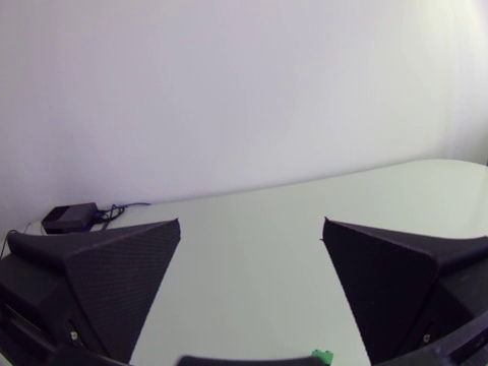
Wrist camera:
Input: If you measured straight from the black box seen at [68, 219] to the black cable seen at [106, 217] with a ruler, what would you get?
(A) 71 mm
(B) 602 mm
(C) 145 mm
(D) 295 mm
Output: (C)
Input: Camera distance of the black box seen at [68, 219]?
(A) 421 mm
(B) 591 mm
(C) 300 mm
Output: (B)
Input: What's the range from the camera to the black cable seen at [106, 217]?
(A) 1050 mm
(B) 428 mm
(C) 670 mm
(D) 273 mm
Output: (C)
